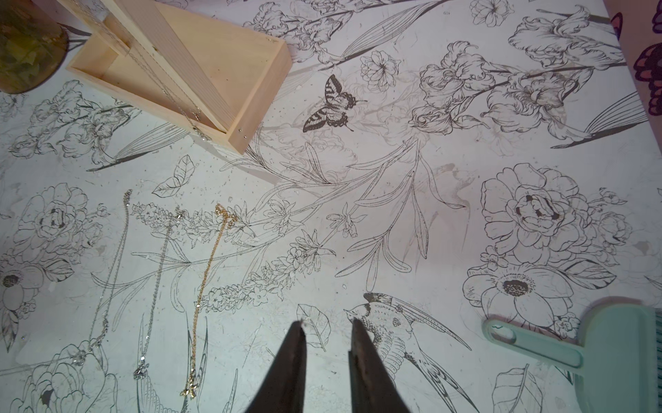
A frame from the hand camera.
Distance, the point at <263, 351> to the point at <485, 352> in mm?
222

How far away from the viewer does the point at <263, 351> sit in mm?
247

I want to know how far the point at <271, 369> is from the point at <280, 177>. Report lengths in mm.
245

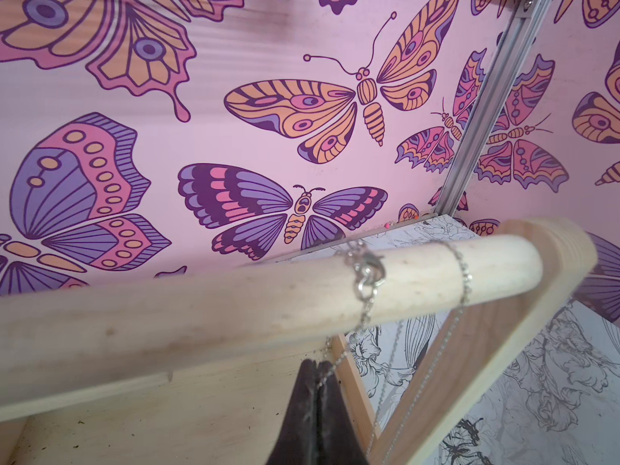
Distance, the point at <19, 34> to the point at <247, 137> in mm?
198

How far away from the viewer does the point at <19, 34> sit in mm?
210

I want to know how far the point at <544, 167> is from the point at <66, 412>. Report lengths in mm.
731

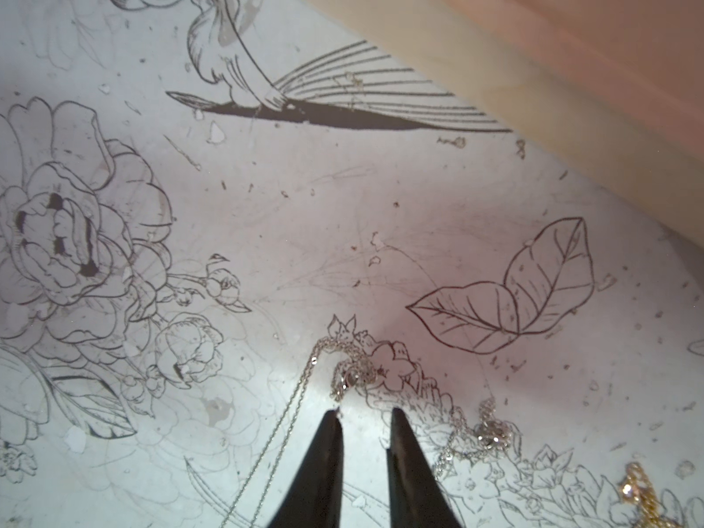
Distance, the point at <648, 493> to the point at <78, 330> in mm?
237

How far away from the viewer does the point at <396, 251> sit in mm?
110

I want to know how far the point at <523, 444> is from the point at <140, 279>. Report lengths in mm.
165

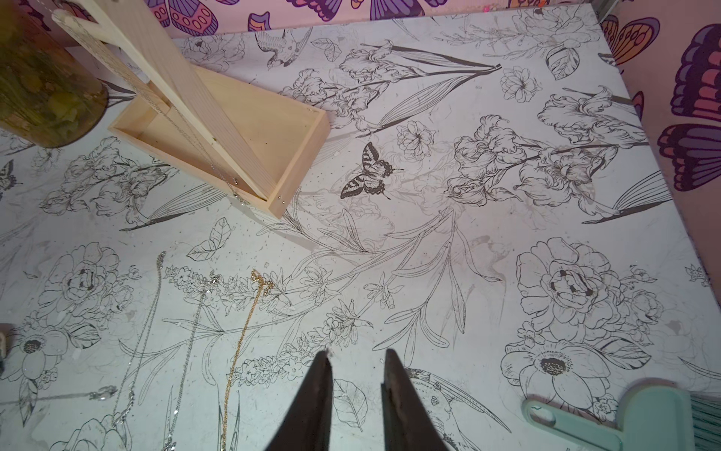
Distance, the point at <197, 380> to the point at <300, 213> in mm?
215

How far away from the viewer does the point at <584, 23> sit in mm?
406

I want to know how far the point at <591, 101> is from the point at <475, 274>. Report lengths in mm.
295

